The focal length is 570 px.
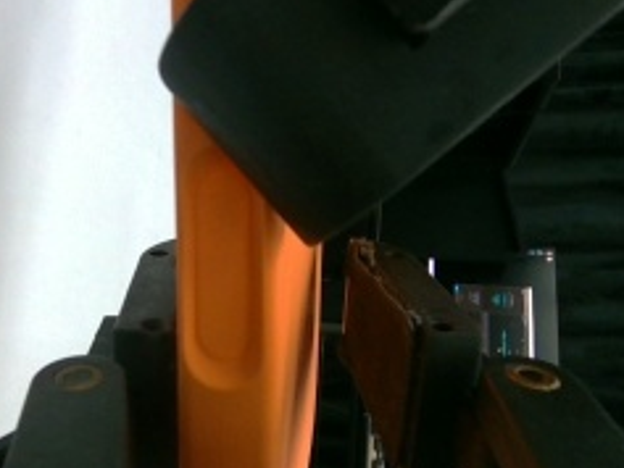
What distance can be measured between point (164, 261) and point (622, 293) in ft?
8.190

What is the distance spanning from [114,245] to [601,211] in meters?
2.355

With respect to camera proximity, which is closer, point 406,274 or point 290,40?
point 290,40

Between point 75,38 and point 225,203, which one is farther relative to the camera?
point 75,38

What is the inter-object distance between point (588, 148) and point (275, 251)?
8.418 feet

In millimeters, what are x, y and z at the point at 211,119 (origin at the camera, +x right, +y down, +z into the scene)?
(-9, -11, 53)

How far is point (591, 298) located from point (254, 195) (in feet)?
8.104

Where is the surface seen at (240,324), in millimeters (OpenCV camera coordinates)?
(-8, 11, 66)

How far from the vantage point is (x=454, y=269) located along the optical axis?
68.82 inches

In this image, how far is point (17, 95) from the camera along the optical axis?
219mm

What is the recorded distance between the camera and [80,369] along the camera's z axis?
0.222 feet

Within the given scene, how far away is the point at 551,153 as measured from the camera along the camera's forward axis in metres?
2.376

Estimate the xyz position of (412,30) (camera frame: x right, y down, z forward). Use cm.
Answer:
(0.7, -1.6, 4.6)

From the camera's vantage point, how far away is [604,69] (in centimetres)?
244.1

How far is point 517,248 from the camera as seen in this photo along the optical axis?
196.6cm

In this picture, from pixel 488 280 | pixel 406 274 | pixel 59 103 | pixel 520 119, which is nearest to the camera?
pixel 406 274

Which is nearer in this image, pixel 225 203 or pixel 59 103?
pixel 225 203

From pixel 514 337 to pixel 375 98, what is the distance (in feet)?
5.799

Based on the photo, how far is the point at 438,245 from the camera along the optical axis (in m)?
1.783

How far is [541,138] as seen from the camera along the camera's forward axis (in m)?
2.385

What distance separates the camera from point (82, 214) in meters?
0.270

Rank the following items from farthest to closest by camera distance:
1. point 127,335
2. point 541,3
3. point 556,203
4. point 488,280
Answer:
point 556,203 > point 488,280 > point 127,335 > point 541,3
